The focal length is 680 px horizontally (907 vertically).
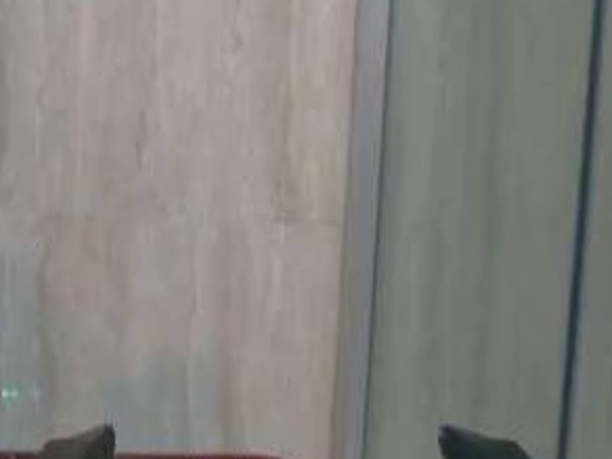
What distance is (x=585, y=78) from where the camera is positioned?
0.457 metres

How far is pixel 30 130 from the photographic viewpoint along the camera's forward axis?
27.81 inches

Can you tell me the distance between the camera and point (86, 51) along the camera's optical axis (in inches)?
28.14

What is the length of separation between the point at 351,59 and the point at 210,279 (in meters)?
0.246

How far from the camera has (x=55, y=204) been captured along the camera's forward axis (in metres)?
0.717

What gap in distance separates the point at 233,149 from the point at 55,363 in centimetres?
26.5

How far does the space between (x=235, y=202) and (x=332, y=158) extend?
117 millimetres

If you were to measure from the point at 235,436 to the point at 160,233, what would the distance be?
196 millimetres

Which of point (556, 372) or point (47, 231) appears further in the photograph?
point (47, 231)

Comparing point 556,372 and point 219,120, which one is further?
point 219,120

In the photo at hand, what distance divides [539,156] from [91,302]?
18.65 inches

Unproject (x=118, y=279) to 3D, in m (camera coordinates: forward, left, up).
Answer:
(0.738, 0.208, -0.041)

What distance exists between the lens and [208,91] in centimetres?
74.9

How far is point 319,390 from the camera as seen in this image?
2.614 feet

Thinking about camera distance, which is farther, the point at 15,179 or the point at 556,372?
the point at 15,179

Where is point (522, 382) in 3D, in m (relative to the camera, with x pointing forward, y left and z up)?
(0.516, -0.158, -0.084)

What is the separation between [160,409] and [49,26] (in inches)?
13.33

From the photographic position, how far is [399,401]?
77.8cm

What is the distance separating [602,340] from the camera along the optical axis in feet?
1.464

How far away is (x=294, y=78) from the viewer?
77.2 centimetres

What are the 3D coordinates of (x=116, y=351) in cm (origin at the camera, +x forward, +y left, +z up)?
(74.3, 21.2, -10.1)
